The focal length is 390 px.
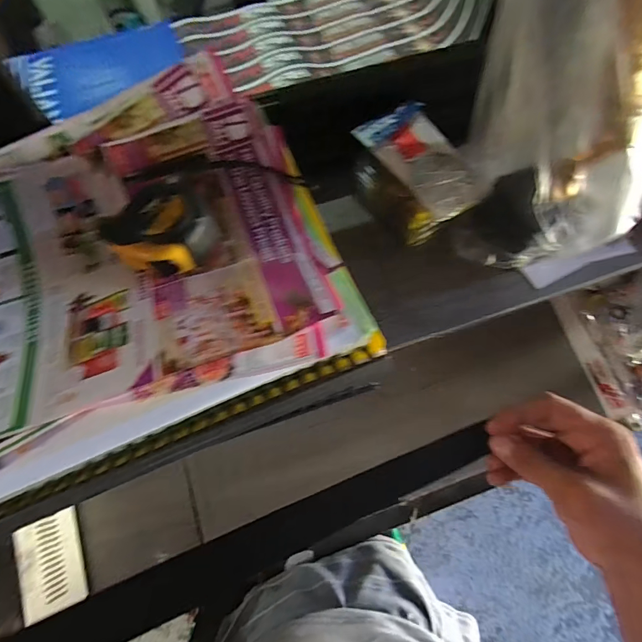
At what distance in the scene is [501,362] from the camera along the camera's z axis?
687mm

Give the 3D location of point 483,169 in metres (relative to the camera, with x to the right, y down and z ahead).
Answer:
(0.154, -0.143, 0.372)

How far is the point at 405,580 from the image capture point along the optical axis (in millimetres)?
477

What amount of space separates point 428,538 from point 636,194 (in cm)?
130.2

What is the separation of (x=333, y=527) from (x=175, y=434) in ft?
1.45

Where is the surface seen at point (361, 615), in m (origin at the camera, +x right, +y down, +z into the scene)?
(0.040, 0.286, 0.377)

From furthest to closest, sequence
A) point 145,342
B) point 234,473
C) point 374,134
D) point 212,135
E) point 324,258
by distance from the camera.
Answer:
point 234,473 > point 374,134 > point 212,135 > point 324,258 > point 145,342

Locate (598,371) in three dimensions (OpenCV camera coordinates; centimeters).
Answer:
(45.6, 8.4, 63.5)

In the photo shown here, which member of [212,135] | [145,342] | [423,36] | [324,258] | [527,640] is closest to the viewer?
[145,342]

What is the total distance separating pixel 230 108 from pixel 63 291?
189 millimetres

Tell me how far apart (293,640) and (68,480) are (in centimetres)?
24.5

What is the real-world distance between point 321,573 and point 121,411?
40.0 cm

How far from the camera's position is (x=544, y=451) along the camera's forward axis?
32.6 centimetres

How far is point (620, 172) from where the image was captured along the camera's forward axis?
27.7cm

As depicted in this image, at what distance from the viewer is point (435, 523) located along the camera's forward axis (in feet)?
4.31

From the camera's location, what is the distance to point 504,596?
1.24 m

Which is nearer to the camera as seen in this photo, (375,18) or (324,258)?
(324,258)

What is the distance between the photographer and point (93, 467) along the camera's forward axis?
25.2 cm

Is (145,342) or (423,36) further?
(423,36)

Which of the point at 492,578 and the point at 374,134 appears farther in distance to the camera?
the point at 492,578

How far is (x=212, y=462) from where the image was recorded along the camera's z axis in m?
0.63

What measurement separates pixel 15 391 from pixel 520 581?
59.72 inches

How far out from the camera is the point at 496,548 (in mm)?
1271
